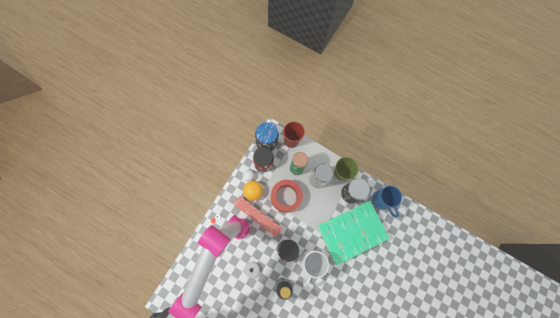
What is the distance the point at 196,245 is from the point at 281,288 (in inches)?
13.15

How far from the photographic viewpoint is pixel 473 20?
2271mm

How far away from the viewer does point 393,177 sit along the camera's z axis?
191.3cm

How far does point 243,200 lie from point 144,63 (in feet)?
4.957

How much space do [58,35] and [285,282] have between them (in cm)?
228.2

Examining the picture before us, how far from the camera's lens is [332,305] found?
100.1 cm

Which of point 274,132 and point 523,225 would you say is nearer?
point 274,132

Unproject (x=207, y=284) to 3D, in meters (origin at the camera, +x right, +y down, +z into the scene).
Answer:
(-0.241, 0.419, 1.001)

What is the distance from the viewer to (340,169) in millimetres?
1122

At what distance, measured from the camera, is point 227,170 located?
73.77 inches

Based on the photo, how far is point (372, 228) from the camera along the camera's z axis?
1.048 metres

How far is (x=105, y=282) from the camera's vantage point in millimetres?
1672

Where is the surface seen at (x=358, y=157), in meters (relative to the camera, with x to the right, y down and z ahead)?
(0.509, -0.006, 1.936)

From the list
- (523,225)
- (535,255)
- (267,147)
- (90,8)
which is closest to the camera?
(267,147)

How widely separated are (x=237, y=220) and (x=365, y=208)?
45.8 centimetres

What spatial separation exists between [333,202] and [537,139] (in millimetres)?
1846

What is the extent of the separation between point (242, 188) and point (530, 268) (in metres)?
1.069

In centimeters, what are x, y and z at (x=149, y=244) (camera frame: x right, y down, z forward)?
(-75.8, 49.7, 173.6)

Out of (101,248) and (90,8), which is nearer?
(101,248)

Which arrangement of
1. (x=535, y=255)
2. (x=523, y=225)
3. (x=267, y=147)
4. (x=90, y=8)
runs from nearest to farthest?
(x=267, y=147)
(x=535, y=255)
(x=523, y=225)
(x=90, y=8)

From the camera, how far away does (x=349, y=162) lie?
3.546 ft

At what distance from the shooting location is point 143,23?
2.127 metres

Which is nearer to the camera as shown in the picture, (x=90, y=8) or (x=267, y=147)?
(x=267, y=147)
